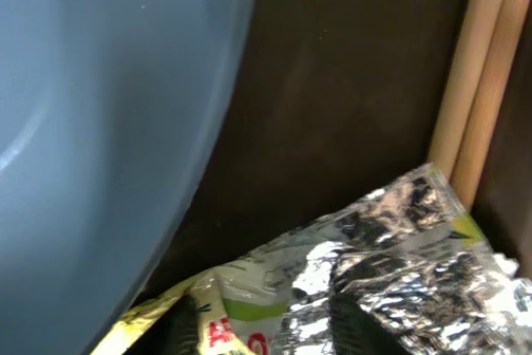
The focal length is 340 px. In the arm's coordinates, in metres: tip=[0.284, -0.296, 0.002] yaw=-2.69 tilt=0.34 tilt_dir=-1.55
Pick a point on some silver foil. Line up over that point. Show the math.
Silver foil: pixel (471, 318)
Spot straight below the gripper: (260, 312)
Gap right in the image ~ 0.055 m
Gap up in the image ~ 0.001 m
Image right, in the arm's axes = (cos(yaw), sin(yaw)) = (cos(-2.69), sin(-2.69)) = (-0.900, -0.436)
Image up, in the arm's axes = (-sin(yaw), cos(yaw)) = (0.436, -0.900)
Move = gap right * image right + gap up * image up = 0.055 * (-0.900, -0.436) + 0.001 * (0.436, -0.900) = (-0.049, -0.025) m
New position = tip + move = (0.284, -0.296) + (-0.049, -0.025) = (0.235, -0.321) m
Distance to move = sqrt((-0.049)**2 + (-0.025)**2) = 0.055 m
Lined up already (within 0.02 m)? 0.055 >= 0.02, so no
